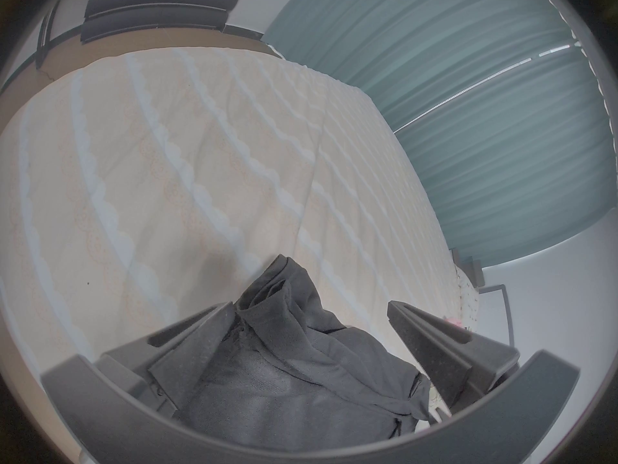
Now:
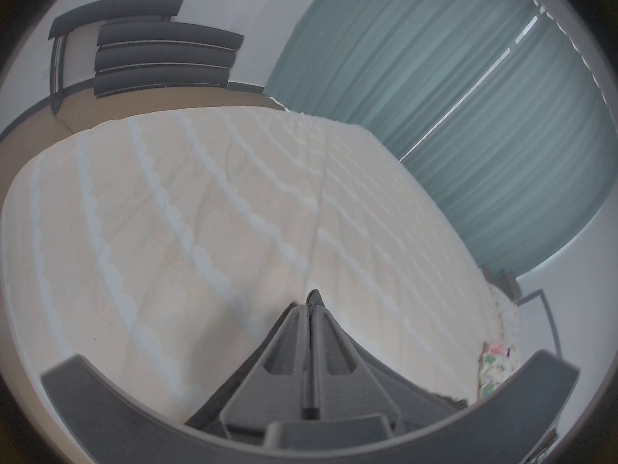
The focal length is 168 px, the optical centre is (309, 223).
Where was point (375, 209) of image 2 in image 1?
[364, 172]
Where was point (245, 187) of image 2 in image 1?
[245, 131]
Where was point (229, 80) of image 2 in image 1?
[227, 23]
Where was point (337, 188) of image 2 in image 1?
[332, 146]
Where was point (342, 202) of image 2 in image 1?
[336, 160]
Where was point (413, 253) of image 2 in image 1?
[393, 220]
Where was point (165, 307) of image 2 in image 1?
[164, 243]
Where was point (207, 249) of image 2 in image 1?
[208, 187]
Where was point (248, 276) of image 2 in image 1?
[246, 216]
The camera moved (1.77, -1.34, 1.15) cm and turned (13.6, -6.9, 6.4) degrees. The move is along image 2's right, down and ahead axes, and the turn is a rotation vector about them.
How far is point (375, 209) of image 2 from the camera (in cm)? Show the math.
Match in image 1: (364, 172)
Lens distortion: small
With the camera's turn undone = (364, 172) rotated by (-13.6, 6.9, -6.4) degrees = (380, 205)
Disparity in x = 380 - 375 = 5 px, too small to triangulate
Depth ≈ 37.0 cm
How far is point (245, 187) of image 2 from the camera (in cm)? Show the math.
Match in image 1: (245, 131)
Lens distortion: too large to triangulate
Depth ≈ 21.3 cm
